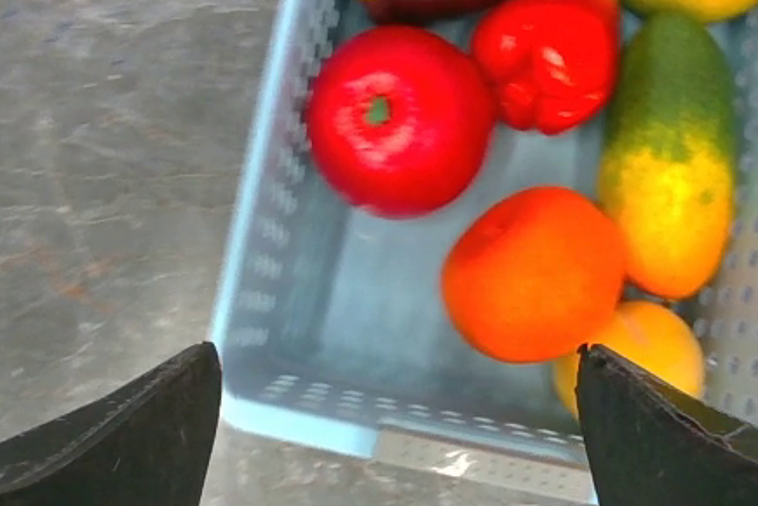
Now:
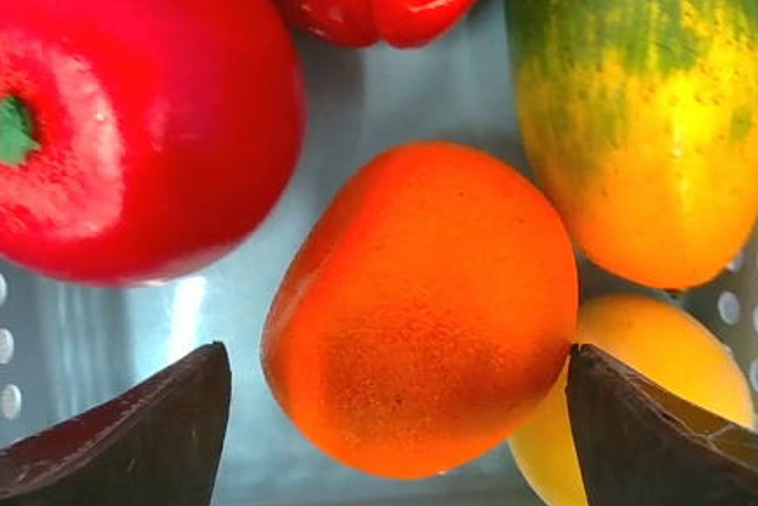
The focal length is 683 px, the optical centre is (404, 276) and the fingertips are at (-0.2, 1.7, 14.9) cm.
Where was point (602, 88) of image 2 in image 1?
[638, 164]
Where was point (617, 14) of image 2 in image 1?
[653, 132]
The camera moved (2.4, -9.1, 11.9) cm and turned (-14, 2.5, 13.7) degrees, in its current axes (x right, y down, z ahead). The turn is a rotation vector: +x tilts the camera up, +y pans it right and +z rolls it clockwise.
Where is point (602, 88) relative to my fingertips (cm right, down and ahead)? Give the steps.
Match in image 1: (638, 164)
Lens distortion: small
With the camera's turn undone = (638, 164) rotated by (14, -2.5, -13.7) degrees = (567, -68)
Parallax in y = -68 − 88 = -156 px
Pixels from centre = -68 − 276 = -344 px
Depth = (focal length × move down − pixels from centre × move ahead) / parallax = (683 × (-9.1) − (-344) × 11.9) / (-156) = (-6215.3 − (-4093.6)) / (-156) = -2121.7 / (-156) = 13.6 cm
Right of the camera = (x − centre x) × depth / focal length = (602 − 404) × 13.6 / 683 = 3.9 cm
Down from the camera = (y − centre y) × depth / focal length = (88 − 276) × 13.6 / 683 = -3.7 cm
From the fingertips = (right, down, depth) − fingertips = (3.9, -3.7, 13.6) − (-0.2, 1.7, 14.9) = (4.1, -5.4, -1.3) cm
Between the fingers? no
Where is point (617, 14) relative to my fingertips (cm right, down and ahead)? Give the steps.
Match in image 1: (653, 132)
Lens distortion: small
With the camera's turn undone = (653, 132) rotated by (14, -2.5, -13.7) degrees = (577, -109)
Parallax in y = -109 − 14 = -123 px
Pixels from centre = -109 − 276 = -385 px
Depth = (focal length × move down − pixels from centre × move ahead) / parallax = (683 × (-9.1) − (-385) × 11.9) / (-123) = (-6215.3 − (-4581.5)) / (-123) = -1633.8 / (-123) = 13.3 cm
Right of the camera = (x − centre x) × depth / focal length = (617 − 404) × 13.3 / 683 = 4.1 cm
Down from the camera = (y − centre y) × depth / focal length = (14 − 276) × 13.3 / 683 = -5.1 cm
From the fingertips = (right, down, depth) − fingertips = (4.1, -5.1, 13.3) − (-0.2, 1.7, 14.9) = (4.3, -6.8, -1.6) cm
Between the fingers? no
